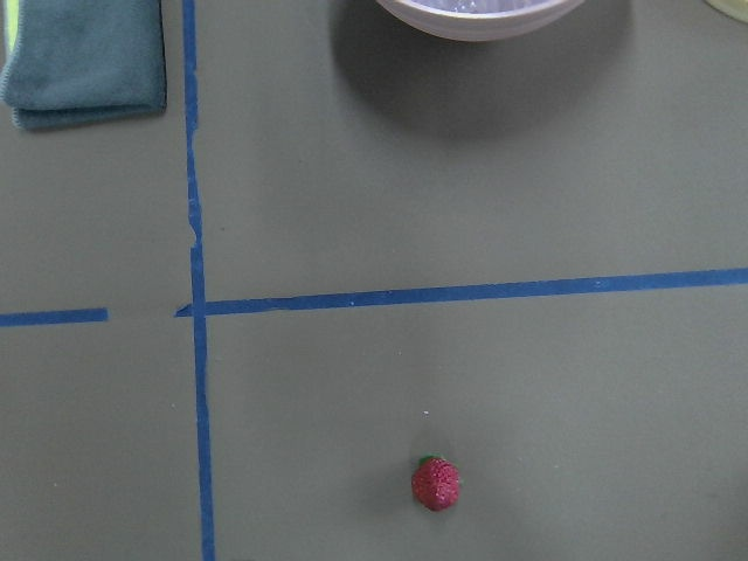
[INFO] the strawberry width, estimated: 3.0 cm
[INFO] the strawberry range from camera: 33.6 cm
